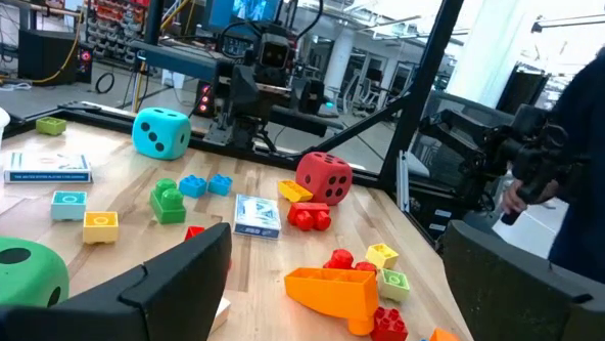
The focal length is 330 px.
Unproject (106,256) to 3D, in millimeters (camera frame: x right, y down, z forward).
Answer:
(-202, 89, 339)

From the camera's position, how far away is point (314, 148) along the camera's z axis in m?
0.765

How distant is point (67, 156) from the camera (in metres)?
0.486

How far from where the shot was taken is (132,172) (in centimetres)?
53.6

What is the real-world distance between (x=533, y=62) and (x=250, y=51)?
190.76 inches

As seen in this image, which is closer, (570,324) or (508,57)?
(570,324)

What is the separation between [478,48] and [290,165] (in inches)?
163.83

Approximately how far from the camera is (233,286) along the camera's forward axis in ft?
1.147

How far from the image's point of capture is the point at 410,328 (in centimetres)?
36.0

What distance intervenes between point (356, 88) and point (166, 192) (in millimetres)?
4711

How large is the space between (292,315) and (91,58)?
211.86 inches

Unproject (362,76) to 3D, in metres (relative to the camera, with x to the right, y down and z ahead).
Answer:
(0.861, -1.351, 4.787)

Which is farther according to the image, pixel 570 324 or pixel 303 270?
pixel 303 270

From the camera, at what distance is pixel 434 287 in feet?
1.491

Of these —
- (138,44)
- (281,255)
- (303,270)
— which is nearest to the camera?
(303,270)

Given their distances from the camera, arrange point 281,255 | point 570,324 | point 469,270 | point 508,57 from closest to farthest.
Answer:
1. point 570,324
2. point 469,270
3. point 281,255
4. point 508,57

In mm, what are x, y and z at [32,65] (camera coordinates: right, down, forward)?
(-3239, -1259, 3977)

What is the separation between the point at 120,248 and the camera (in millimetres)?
357

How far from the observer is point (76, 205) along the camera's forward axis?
14.69 inches

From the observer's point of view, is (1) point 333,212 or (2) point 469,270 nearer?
(2) point 469,270

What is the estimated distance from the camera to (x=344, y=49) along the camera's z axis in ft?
15.318

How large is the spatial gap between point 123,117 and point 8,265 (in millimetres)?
620

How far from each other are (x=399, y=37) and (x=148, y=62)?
4230 millimetres
